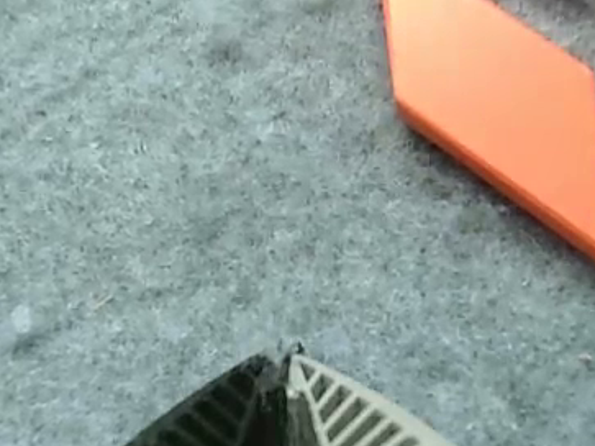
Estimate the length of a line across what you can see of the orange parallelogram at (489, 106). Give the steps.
Physical size ≈ 2.6 cm
Endpoints: (452, 158), (541, 37)
Apparent size = √((541 - 452)² + (158 - 37)²) = 150 px
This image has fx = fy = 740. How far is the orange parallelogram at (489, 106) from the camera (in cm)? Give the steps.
Depth = focal length · physical size / apparent size = 740 · 2.6 / 150 = 12.8 cm
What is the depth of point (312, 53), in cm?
14.7
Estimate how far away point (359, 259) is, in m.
0.141
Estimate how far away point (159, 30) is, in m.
0.153
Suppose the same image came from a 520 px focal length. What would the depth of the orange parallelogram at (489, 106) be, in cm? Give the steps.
Depth = focal length · physical size / apparent size = 520 · 2.6 / 150 = 9.0 cm
